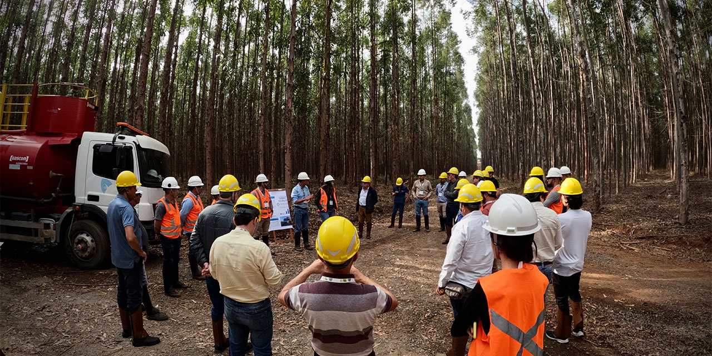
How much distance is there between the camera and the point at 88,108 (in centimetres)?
710

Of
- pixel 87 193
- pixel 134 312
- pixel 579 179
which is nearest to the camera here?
pixel 134 312

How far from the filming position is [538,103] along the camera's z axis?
1623cm

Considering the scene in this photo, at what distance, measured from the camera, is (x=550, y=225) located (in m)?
3.49

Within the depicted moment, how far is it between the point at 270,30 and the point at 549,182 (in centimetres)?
1712

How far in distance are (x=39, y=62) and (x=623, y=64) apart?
1307 inches

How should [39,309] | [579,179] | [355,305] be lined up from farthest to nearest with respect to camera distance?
[579,179], [39,309], [355,305]

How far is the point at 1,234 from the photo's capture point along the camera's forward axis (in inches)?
262

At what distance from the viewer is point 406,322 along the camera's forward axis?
176 inches

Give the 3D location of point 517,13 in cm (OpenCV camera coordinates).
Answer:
(974, -994, 1922)

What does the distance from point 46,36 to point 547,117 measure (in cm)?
3335

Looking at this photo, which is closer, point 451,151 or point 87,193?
point 87,193

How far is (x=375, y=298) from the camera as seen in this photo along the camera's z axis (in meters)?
1.77

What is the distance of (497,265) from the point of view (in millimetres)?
5887

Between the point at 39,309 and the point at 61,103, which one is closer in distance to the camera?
the point at 39,309

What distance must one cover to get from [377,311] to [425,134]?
1504 inches

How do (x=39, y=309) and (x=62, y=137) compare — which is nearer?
(x=39, y=309)

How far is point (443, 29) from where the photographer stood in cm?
2578

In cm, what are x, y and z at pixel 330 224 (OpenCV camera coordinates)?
(-14, 25, 174)

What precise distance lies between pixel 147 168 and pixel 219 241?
5.40 meters

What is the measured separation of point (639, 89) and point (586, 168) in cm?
677

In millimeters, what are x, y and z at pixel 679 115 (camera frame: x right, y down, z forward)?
(8658, -1675, 8531)

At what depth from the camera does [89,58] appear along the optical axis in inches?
923
